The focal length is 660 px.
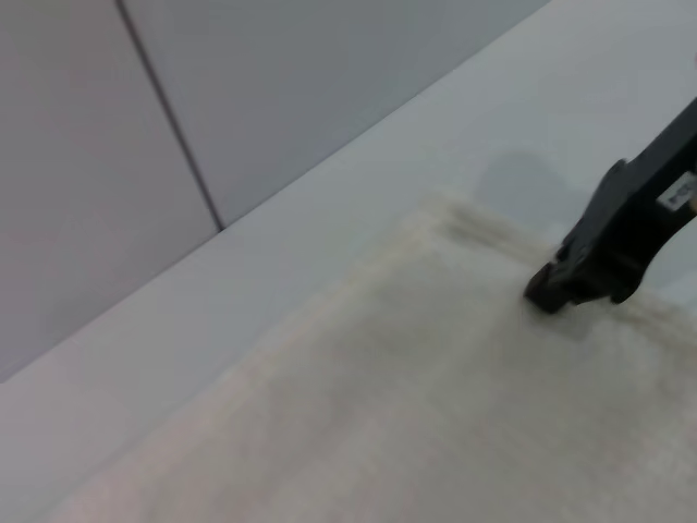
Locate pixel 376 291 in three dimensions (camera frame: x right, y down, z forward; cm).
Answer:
(2.1, 1.6, 40.1)

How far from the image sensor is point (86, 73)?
1.139 ft

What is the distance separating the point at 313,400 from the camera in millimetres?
356

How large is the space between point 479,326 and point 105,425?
215 millimetres

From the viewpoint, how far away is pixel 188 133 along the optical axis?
15.95 inches

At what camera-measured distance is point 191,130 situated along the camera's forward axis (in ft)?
1.328

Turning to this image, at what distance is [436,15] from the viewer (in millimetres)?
504

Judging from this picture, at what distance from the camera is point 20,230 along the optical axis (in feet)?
1.198

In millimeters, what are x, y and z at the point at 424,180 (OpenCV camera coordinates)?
(58, -59, 466)

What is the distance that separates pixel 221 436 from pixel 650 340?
0.228 m

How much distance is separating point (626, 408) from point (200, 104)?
287mm

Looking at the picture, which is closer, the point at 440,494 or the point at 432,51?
the point at 440,494

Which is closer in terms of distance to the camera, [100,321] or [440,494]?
[440,494]

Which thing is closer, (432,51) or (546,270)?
(546,270)

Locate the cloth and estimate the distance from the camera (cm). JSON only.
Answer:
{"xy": [414, 414], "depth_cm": 33.9}

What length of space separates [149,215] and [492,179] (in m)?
0.227

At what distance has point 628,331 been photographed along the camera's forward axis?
0.349 metres

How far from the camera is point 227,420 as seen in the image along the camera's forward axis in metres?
0.358

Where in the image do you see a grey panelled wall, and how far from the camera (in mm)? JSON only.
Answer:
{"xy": [272, 99], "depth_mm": 435}
